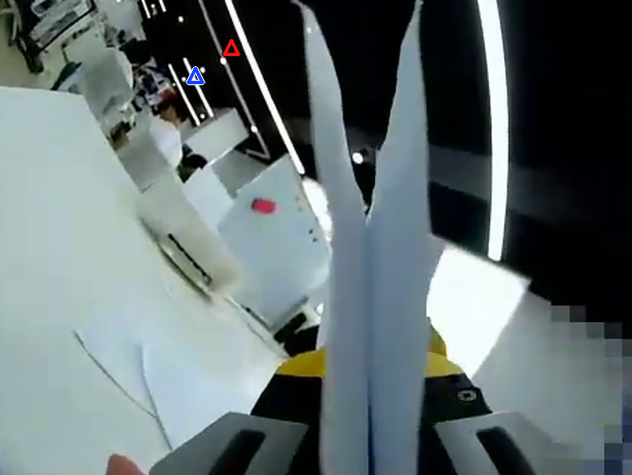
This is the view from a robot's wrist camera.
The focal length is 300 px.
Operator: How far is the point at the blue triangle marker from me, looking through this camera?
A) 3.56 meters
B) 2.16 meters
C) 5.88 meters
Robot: C
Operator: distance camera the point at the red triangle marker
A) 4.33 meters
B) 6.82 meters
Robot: A
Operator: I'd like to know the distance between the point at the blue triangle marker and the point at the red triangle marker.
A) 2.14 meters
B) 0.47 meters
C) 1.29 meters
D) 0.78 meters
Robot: A
